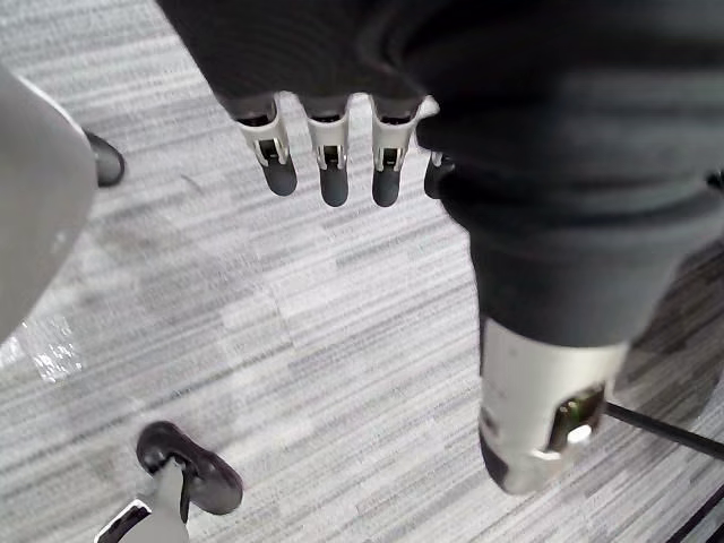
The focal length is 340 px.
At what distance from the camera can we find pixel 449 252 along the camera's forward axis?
2.139 feet

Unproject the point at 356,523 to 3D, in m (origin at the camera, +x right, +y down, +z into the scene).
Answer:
(-0.028, 0.456, 0.648)

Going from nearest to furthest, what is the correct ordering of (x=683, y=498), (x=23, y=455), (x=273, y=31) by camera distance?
(x=273, y=31)
(x=23, y=455)
(x=683, y=498)

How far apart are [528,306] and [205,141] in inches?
22.31

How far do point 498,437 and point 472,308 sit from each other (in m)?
0.61

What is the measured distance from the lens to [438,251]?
644 mm

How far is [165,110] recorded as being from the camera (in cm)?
49.3

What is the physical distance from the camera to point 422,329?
2.129 ft

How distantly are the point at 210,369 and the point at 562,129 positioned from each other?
589 millimetres

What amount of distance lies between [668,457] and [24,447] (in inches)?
53.23

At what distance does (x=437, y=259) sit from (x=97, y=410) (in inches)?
23.15

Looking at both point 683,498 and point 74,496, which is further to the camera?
point 683,498

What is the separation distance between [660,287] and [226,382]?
0.59 m

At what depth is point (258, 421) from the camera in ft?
1.87

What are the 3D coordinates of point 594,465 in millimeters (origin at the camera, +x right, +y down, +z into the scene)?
(534, 440, 822)

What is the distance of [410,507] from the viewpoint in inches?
26.78

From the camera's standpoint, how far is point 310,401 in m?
0.60

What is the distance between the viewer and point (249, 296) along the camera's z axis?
1.798 feet

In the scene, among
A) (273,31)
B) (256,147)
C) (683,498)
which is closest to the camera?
(273,31)

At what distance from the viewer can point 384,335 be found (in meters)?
0.63

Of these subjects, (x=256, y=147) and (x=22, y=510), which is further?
(x=22, y=510)

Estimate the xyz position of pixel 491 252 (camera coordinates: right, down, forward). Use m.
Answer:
(0.023, -0.006, 0.066)
